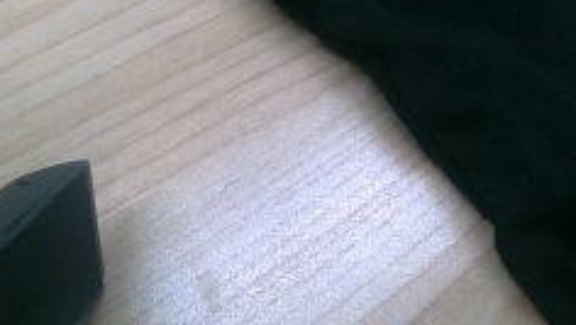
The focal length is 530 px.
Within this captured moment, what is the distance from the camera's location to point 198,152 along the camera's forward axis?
111 mm

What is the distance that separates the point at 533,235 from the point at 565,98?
28mm

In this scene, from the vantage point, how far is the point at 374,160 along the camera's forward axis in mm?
110

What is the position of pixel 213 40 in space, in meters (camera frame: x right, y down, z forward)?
(-0.017, -0.028, 0.123)

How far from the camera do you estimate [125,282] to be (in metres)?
0.100

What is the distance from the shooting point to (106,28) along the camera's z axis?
12.5 cm

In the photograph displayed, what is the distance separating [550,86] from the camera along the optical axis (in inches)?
3.88

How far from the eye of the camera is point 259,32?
4.85 inches

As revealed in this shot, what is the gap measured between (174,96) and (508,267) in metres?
0.075

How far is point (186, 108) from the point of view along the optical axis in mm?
115

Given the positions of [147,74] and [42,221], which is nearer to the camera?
[42,221]

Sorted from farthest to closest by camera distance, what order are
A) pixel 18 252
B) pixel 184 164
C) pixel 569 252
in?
1. pixel 184 164
2. pixel 569 252
3. pixel 18 252

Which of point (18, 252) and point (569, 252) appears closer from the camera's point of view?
point (18, 252)

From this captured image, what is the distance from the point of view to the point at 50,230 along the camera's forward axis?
7.3 cm

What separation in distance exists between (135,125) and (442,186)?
0.213 ft

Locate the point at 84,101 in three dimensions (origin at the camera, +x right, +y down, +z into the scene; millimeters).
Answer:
(-45, -13, 116)

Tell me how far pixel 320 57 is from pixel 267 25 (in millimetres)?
16

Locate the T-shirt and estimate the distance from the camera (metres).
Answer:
(557, 40), 0.103 metres
